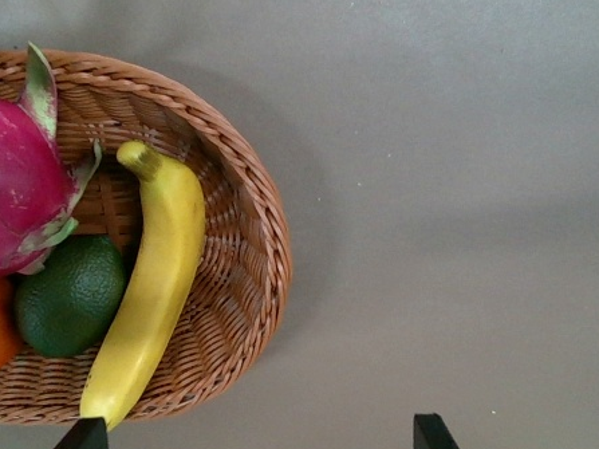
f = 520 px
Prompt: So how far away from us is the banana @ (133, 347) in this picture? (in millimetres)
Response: 333 millimetres

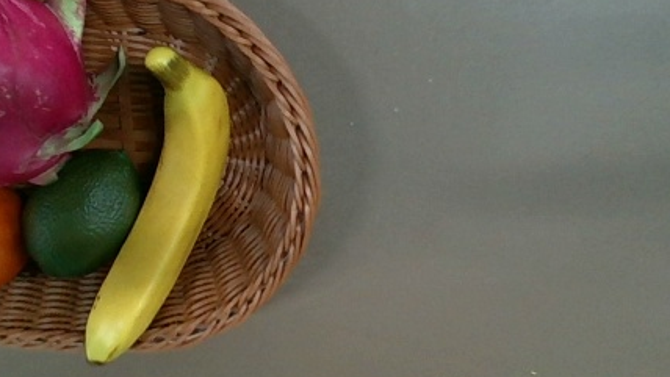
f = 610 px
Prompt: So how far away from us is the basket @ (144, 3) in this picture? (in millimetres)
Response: 343 millimetres

